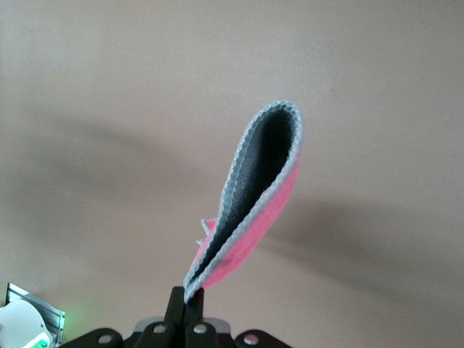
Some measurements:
The real-world length of the small bright pink fleecy towel comes to approximately 4.1 inches.
